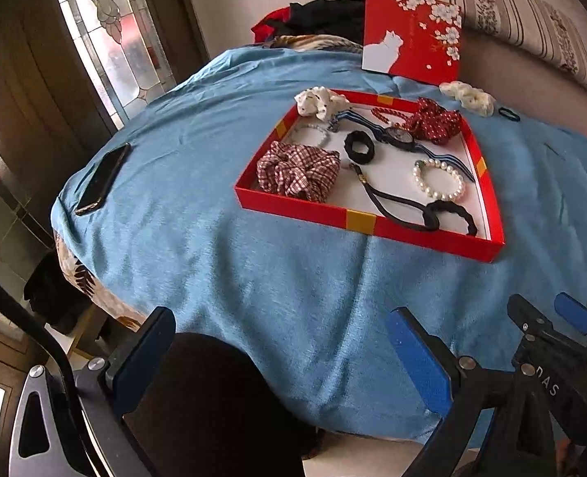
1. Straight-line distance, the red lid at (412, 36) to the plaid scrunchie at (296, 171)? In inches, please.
Approx. 20.2 inches
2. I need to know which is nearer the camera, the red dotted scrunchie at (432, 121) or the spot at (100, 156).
The red dotted scrunchie at (432, 121)
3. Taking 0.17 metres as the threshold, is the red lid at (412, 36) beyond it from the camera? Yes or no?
Yes
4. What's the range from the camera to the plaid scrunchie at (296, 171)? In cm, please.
Approx. 22.4 centimetres
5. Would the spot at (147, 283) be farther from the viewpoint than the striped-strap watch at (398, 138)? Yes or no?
No
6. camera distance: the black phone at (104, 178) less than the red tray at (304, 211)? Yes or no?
No
